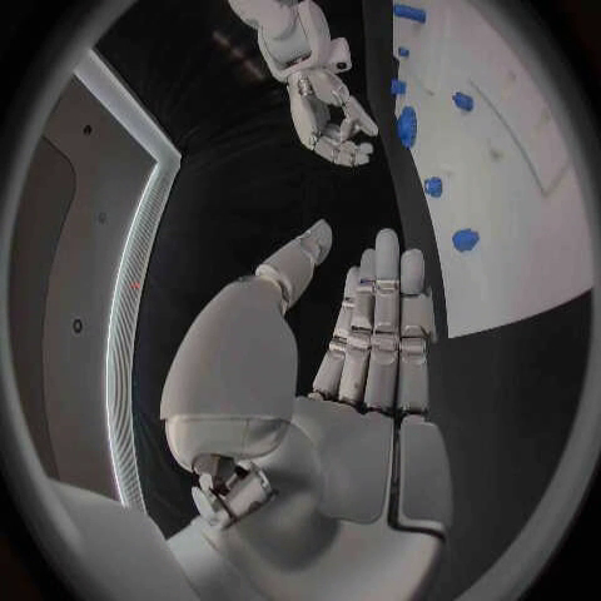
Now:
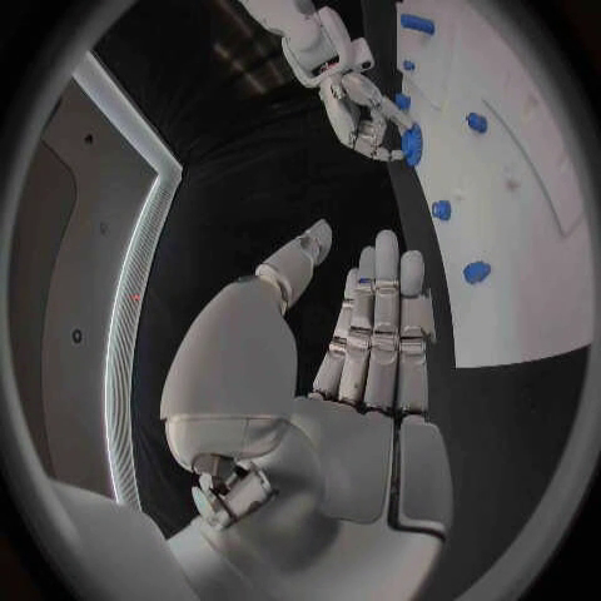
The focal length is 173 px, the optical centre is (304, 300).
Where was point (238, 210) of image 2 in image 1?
[237, 196]
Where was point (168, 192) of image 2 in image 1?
[167, 179]
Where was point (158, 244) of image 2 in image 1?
[157, 232]
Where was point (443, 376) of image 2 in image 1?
[438, 348]
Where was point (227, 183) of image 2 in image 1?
[226, 169]
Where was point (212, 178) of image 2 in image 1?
[211, 165]
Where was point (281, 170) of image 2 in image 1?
[280, 156]
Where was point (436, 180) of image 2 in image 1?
[428, 159]
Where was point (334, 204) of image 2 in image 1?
[333, 189]
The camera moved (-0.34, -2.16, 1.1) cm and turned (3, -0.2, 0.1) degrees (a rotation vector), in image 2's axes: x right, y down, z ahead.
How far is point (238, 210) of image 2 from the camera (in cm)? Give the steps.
Same point in image 1: (237, 196)
Lens distortion: too large to triangulate
Depth by eye ~ 93.9 cm
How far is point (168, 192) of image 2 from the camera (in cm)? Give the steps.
Same point in image 1: (167, 179)
Lens distortion: too large to triangulate
Depth by eye ~ 122.9 cm
